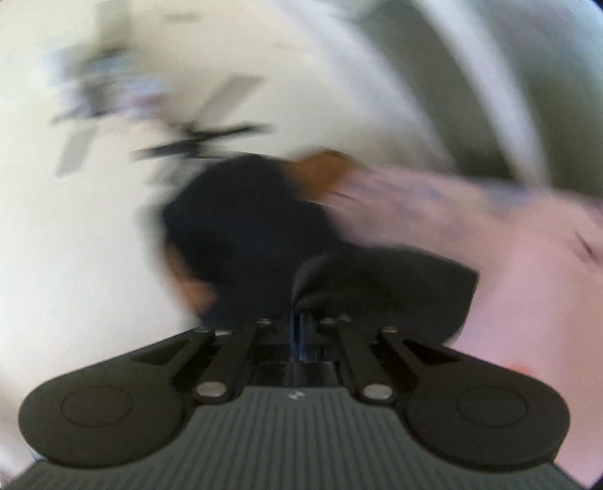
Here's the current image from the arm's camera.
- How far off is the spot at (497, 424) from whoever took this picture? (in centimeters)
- Looks like 4.0 cm.
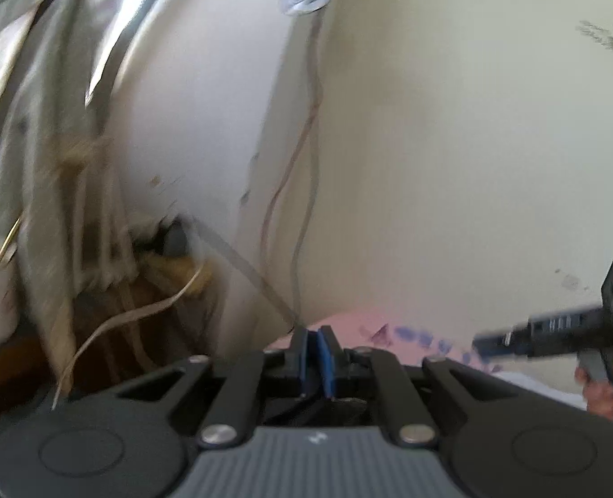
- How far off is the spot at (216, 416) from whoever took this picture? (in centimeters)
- Looks like 6.6 cm.
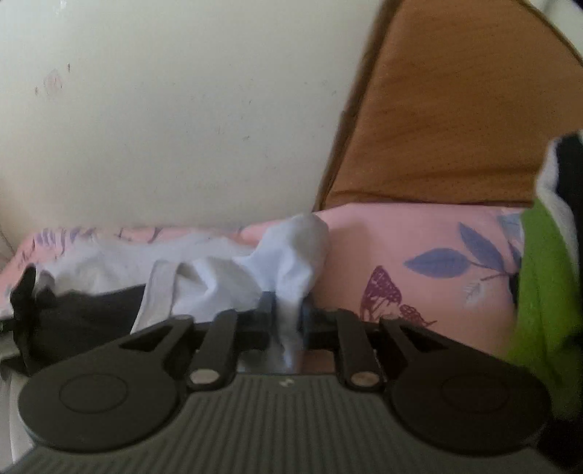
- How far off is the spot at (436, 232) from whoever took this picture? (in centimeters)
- Looks like 15.7 cm.
